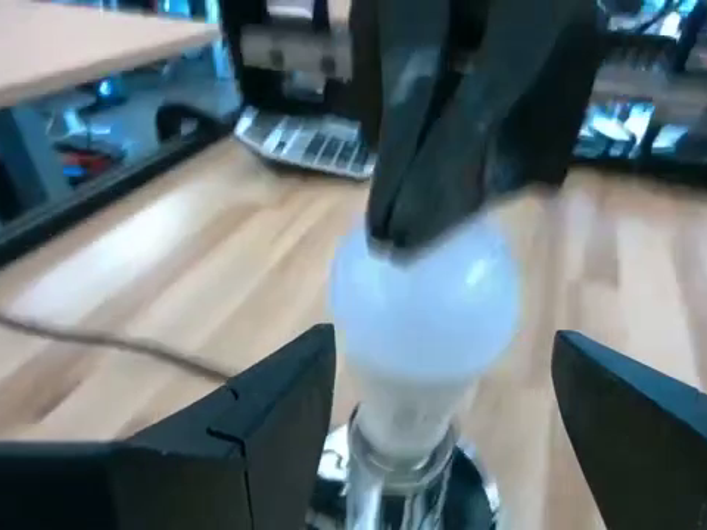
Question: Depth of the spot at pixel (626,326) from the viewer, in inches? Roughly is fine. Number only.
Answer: 13

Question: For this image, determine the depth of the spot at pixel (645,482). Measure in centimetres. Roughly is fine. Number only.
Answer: 7

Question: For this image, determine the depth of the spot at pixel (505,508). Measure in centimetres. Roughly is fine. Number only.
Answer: 23

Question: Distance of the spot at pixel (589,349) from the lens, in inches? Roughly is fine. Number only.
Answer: 3

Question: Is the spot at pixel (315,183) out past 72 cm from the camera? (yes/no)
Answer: No

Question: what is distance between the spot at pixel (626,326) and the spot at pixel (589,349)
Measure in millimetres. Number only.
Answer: 285

